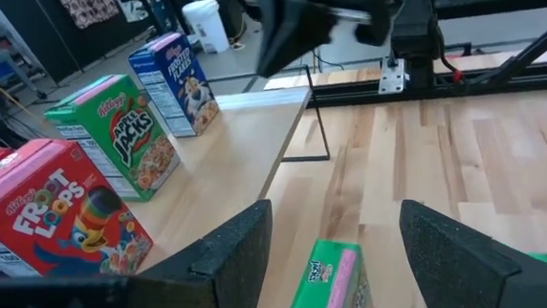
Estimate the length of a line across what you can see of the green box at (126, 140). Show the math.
Actual size: about 12.3 cm
Edges: (81, 90), (163, 181)
Size in the image = sqrt((163 - 81)^2 + (181 - 90)^2) = 122 px
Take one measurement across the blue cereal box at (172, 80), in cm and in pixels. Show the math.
Actual size: about 12.8 cm
Edges: (153, 40), (199, 133)
Size in the image = sqrt((199 - 153)^2 + (133 - 40)^2) = 104 px
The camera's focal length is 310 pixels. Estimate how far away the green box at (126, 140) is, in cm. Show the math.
Depth = focal length * actual size / size in the image = 310 * 12.3 / 122 = 31.3 cm
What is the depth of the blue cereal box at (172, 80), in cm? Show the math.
Depth = focal length * actual size / size in the image = 310 * 12.8 / 104 = 38.2 cm
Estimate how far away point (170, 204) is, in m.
0.330
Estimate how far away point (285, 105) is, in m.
0.436
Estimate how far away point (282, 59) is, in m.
0.305
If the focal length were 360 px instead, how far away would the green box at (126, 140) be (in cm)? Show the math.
Depth = focal length * actual size / size in the image = 360 * 12.3 / 122 = 36.3 cm
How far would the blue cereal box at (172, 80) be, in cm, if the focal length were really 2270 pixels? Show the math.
Depth = focal length * actual size / size in the image = 2270 * 12.8 / 104 = 279.4 cm
